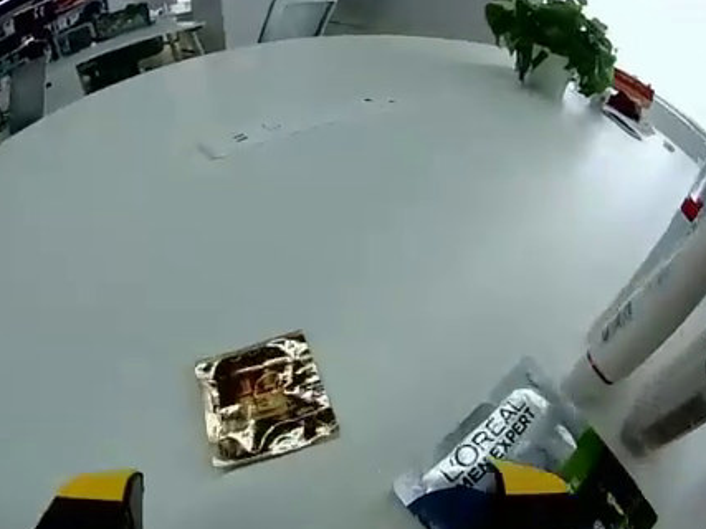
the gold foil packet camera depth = 17.7 centimetres
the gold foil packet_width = 6.3 centimetres
